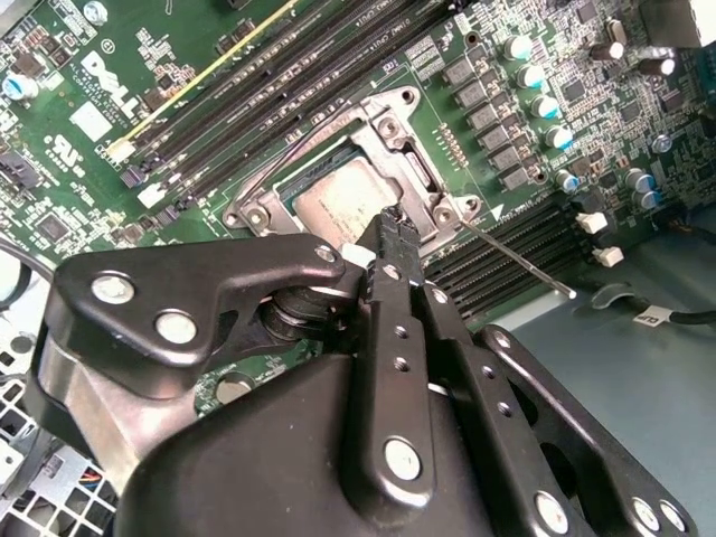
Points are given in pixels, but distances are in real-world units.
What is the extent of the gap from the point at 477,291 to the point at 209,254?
15.9cm

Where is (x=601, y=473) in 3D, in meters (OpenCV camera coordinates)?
(0.049, 0.042, 0.088)

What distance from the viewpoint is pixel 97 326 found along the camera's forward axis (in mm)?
65

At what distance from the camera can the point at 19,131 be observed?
0.186 meters

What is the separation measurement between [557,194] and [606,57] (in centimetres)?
5.6

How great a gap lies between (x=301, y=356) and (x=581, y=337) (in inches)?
5.37

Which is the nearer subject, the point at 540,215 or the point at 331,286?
the point at 331,286

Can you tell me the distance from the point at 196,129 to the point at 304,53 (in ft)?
0.179

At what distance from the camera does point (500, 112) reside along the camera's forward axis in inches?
7.19

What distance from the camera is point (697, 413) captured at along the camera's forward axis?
0.477 ft

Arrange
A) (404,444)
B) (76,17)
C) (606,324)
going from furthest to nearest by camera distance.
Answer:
(606,324)
(76,17)
(404,444)

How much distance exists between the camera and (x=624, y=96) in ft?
0.594

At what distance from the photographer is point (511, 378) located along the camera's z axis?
0.109 meters

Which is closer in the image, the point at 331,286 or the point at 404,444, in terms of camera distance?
the point at 404,444

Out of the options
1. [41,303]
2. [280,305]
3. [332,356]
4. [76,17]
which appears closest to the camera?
[332,356]

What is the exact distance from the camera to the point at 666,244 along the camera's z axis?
0.203m

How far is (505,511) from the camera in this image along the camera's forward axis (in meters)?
0.068

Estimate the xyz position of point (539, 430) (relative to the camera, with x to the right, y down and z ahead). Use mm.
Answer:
(43, 39, 104)

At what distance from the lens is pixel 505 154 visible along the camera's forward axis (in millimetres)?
185

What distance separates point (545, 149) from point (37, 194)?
0.228 metres

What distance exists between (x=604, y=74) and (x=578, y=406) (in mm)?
140

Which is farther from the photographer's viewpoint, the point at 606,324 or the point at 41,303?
the point at 41,303

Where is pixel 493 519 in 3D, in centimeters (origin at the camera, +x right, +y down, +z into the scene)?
(2.2, 4.0, 7.0)
